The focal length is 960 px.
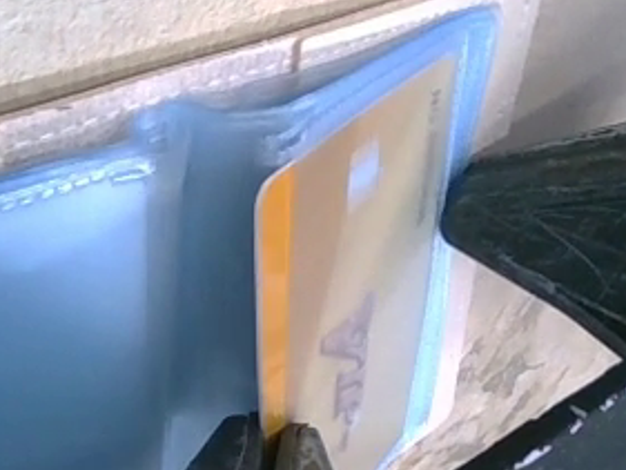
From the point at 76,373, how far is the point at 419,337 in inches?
3.13

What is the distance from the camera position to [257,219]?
0.129 meters

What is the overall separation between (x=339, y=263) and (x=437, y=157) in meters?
0.029

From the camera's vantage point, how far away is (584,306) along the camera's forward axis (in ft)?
0.554

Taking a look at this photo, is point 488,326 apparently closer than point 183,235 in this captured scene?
No

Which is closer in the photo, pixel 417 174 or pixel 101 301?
pixel 101 301

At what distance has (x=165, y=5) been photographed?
0.116 meters

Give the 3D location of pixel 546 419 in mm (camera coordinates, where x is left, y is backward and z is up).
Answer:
(-73, -295, -58)

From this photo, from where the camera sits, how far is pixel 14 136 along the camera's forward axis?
0.358 ft

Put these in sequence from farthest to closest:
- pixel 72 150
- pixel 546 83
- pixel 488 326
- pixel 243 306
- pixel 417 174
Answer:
pixel 488 326
pixel 546 83
pixel 417 174
pixel 243 306
pixel 72 150

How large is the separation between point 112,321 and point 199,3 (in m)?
0.045

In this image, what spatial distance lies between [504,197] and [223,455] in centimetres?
7.1

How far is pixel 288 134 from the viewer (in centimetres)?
13.0

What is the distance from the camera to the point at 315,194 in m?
0.138

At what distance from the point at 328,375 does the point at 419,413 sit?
52 millimetres

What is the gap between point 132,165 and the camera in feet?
0.402

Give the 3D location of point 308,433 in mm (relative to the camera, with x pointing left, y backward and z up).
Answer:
(1, -134, -28)

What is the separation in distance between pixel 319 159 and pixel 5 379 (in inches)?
2.05

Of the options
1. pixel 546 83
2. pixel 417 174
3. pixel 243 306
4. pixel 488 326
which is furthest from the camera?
pixel 488 326

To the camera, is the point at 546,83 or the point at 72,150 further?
the point at 546,83

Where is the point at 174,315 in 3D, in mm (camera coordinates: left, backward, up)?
(20, -141, -12)

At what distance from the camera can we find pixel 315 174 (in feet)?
0.448

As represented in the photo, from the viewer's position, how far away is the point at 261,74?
13.0cm
